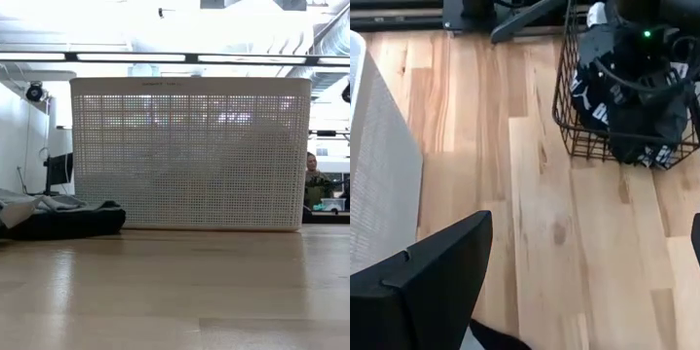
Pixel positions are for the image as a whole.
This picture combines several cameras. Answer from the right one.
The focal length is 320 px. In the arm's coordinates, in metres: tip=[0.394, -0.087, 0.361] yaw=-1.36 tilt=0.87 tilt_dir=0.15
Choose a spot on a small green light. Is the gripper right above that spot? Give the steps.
Small green light: at (647, 35)
Going straight down, the gripper lands at: (553, 323)
Error right in the image: about 0.099 m
Error up in the image: about 0.300 m
Image right, in the arm's axes = (cos(yaw), sin(yaw)) = (cos(-1.36), sin(-1.36)) = (0.209, -0.978)
Image up, in the arm's axes = (-sin(yaw), cos(yaw)) = (0.978, 0.209)
Move = error right * image right + error up * image up = 0.099 * (0.209, -0.978) + 0.300 * (0.978, 0.209) = (0.314, -0.034) m
Goal = tip + move = (0.394, -0.087) + (0.314, -0.034) = (0.708, -0.121) m
Length of the move = sqrt(0.314^2 + (-0.034)^2) = 0.316 m
Lined up (within 0.02 m)? 0.316 >= 0.02, so no
